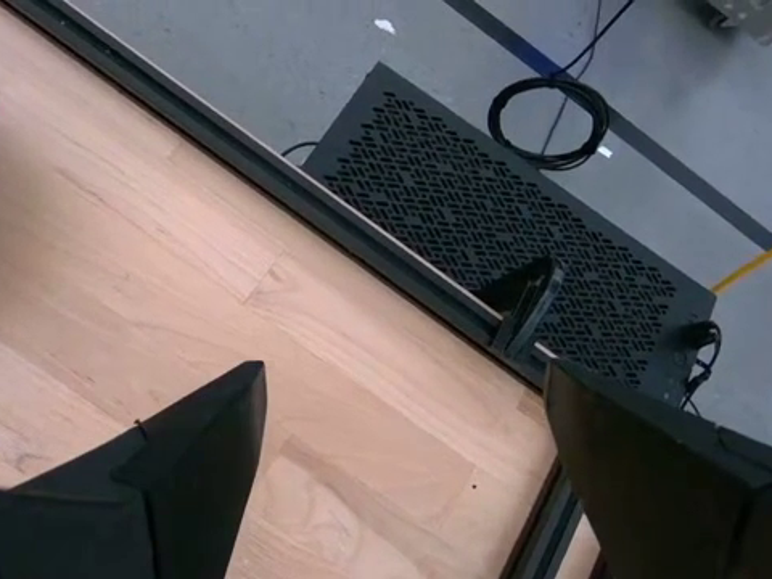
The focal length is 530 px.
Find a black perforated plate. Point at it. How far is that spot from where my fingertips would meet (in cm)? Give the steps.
Where the fingertips would meet: pixel (408, 383), depth ≈ 10.9 cm
Black perforated plate: pixel (414, 168), depth ≈ 70.4 cm
Forward = object depth − fingertip depth = 70.4 − 10.9 = 59.5 cm
Right of the fingertips ≈ 6.6 cm
Down from the fingertips ≈ -18.7 cm
Total distance = √(forward² + right² + down²) = √(59.5² + 6.6² + (-18.7)²) = 62.7 cm
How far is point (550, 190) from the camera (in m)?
0.743
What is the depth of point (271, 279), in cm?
33.7
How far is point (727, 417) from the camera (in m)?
1.358
